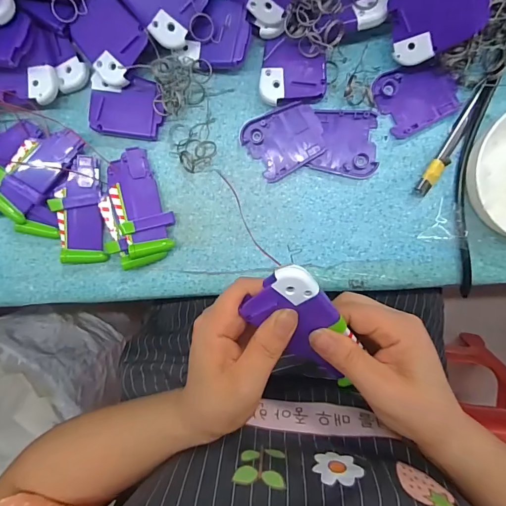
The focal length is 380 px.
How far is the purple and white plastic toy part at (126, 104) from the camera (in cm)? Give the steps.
Edges: (89, 108), (163, 108)
Actual span ≈ 6.2 cm
Span in the image = 163 - 89 = 74 px
Depth = focal length × actual span / span in the image = 380 × 6.2 / 74 = 31.8 cm
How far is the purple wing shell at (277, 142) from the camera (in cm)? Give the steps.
Edges: (252, 157), (318, 117)
Actual span ≈ 6.4 cm
Span in the image = √((318 - 252)² + (157 - 117)²) = 77 px
Depth = focal length × actual span / span in the image = 380 × 6.4 / 77 = 31.6 cm
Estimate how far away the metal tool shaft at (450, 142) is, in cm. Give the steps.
Edges: (484, 83), (416, 194)
Actual span ≈ 10.3 cm
Span in the image = √((484 - 416)² + (194 - 83)²) = 130 px
Depth = focal length × actual span / span in the image = 380 × 10.3 / 130 = 30.1 cm
